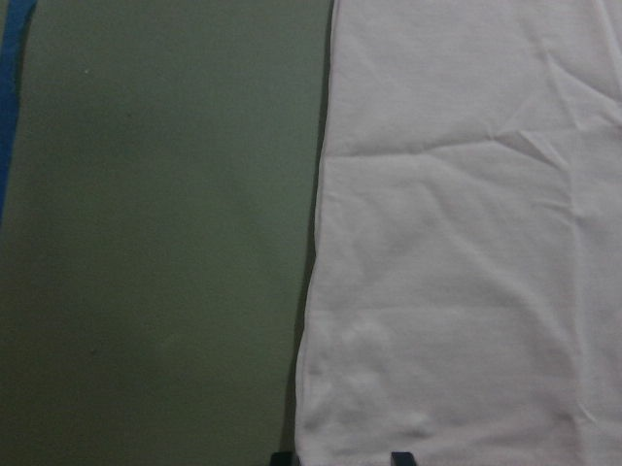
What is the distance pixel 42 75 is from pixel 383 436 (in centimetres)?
18.5

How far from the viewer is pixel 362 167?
0.180m

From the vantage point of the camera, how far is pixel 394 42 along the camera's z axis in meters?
0.190

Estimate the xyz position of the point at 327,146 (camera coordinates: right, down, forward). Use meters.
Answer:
(0.006, -0.036, 0.180)

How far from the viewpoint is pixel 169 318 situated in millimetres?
163

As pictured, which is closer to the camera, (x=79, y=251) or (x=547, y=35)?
(x=79, y=251)

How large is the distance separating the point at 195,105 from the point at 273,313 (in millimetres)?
86

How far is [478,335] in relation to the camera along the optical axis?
0.175 m

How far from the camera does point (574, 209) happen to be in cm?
18.8

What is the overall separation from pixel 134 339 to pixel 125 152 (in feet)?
0.226

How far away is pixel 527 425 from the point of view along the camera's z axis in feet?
0.563

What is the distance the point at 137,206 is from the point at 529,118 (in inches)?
6.44

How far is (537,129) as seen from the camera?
0.629 ft

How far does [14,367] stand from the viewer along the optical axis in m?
0.155

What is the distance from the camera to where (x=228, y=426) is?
0.160 meters

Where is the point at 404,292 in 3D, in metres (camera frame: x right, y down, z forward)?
(0.036, 0.022, 0.174)

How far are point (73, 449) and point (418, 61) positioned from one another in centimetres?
19.7

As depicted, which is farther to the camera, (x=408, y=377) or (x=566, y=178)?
(x=566, y=178)

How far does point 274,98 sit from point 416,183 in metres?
0.066

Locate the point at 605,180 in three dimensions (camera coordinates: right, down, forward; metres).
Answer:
(0.125, -0.024, 0.191)

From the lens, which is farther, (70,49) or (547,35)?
(547,35)
